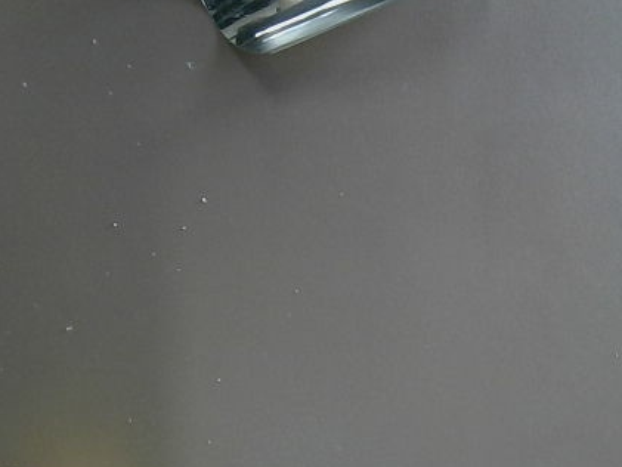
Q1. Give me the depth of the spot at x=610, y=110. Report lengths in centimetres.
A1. 33.2 centimetres

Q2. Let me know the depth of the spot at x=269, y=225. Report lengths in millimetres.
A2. 335 millimetres

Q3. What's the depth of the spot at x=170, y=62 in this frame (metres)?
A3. 0.334 metres

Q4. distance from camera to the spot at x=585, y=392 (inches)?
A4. 13.2 inches

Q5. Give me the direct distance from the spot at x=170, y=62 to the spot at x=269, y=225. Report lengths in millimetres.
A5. 89 millimetres

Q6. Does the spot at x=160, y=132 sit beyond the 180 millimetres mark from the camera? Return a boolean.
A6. True

